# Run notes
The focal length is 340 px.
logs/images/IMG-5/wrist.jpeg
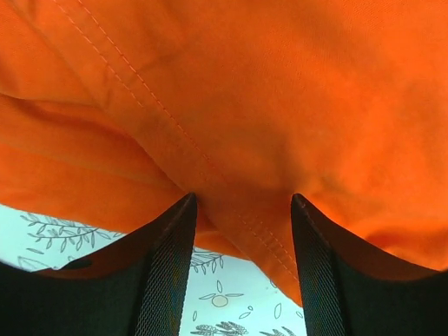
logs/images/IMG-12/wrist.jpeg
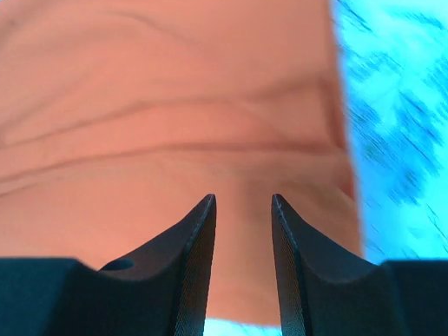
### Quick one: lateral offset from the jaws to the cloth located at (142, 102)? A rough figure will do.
0.06m to the left

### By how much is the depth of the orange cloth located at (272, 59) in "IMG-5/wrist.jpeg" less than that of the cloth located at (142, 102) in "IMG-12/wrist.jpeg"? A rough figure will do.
0.08m

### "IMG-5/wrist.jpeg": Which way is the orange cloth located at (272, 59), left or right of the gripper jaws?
right

